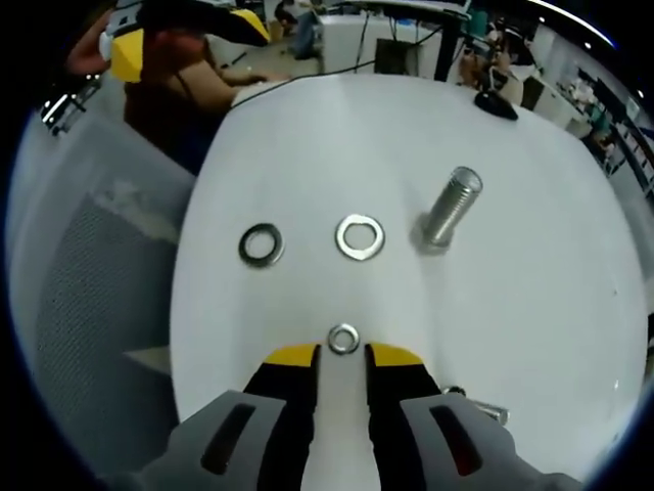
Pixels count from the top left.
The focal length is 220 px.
<question>Does the small washer at (x=344, y=339) surpass 0.008 metres in width? True or false?</question>
<answer>True.</answer>
